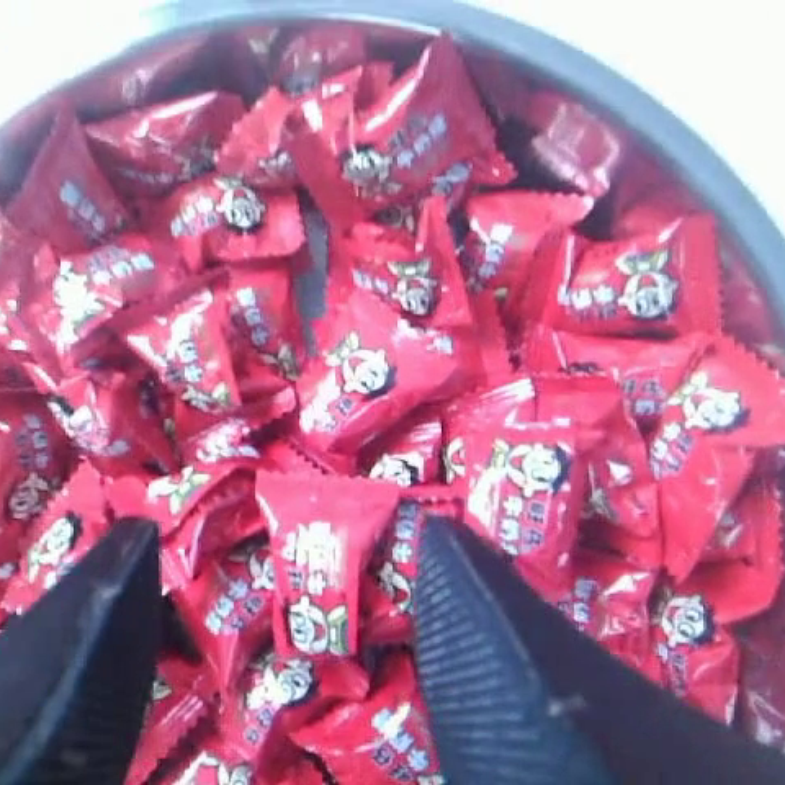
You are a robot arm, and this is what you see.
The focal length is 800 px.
Looking at this image, would you say the red candy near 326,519 sits more than 30 millimetres from the gripper's fingertips in a direct line? True or false? -> true
Which direction in the image, down or up, should the red candy be moved toward the bowl near 610,131? -> up
Quick one: in the image, is the red candy right of the bowl near 610,131 or left of it? -> left
